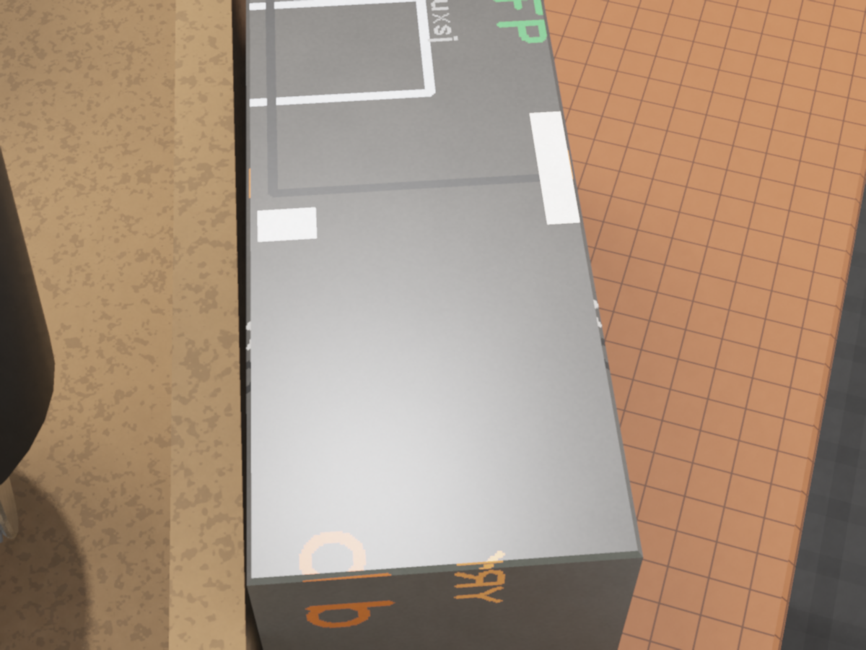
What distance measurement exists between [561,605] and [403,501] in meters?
0.031

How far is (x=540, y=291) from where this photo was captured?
0.237 metres

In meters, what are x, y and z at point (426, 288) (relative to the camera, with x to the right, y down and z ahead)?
(-0.001, -0.006, 0.237)

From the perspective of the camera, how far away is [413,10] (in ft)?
0.907

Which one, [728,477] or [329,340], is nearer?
[329,340]

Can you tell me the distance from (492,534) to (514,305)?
0.043 meters

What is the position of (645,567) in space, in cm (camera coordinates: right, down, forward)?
(4.7, 5.3, 31.0)

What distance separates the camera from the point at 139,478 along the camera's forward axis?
31.7 cm

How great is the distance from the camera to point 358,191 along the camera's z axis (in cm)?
25.0

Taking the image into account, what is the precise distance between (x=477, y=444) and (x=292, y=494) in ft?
0.098

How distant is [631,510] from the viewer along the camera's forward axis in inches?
8.40

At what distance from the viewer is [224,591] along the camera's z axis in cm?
22.3

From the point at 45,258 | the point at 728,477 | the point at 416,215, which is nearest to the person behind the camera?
the point at 416,215

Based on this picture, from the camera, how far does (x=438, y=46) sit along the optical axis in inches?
10.66

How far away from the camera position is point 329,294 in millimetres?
237

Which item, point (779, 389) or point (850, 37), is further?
point (850, 37)

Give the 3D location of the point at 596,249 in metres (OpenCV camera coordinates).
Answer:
(0.042, -0.019, 0.361)

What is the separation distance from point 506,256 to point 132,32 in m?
0.199

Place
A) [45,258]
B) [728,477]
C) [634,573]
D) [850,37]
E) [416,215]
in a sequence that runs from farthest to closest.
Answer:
[850,37]
[45,258]
[728,477]
[416,215]
[634,573]

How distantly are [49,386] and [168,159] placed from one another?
0.396 feet

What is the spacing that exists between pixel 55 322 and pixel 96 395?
2.5 cm

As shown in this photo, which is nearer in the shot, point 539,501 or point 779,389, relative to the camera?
point 539,501

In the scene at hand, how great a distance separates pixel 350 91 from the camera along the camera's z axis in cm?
26.4
